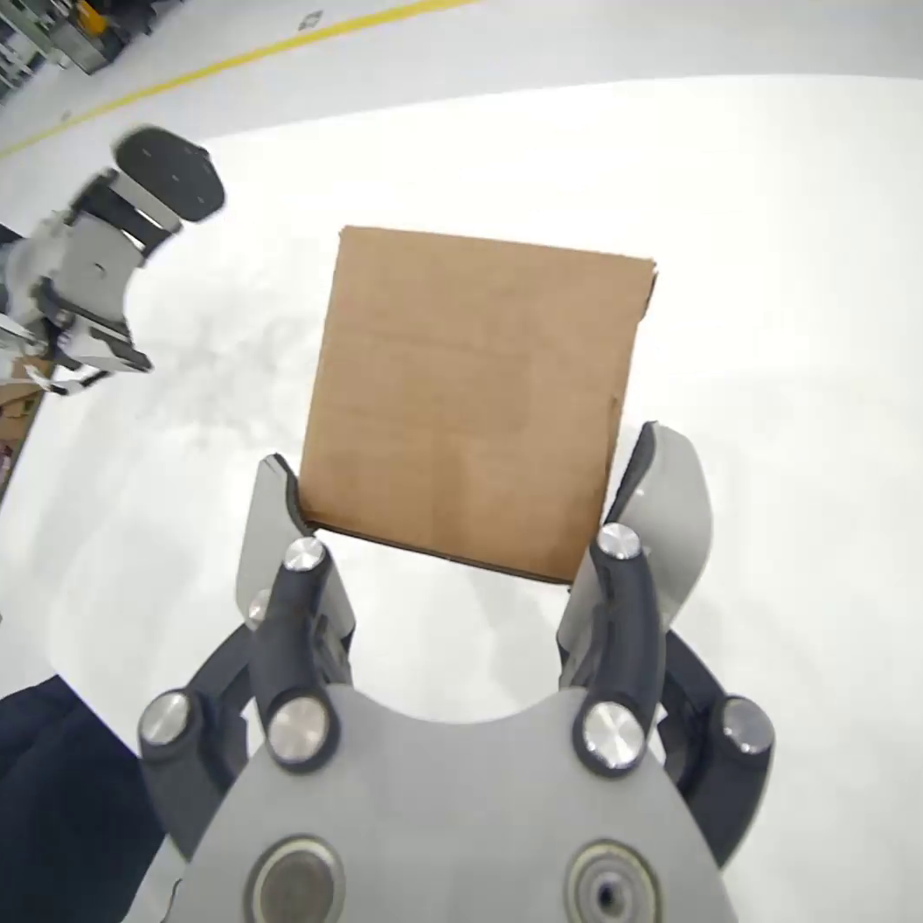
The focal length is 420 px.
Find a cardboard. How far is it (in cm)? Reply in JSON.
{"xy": [473, 370], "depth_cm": 9.4}
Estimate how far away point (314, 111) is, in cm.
148.3
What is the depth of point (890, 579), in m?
0.173
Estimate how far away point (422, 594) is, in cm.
25.3
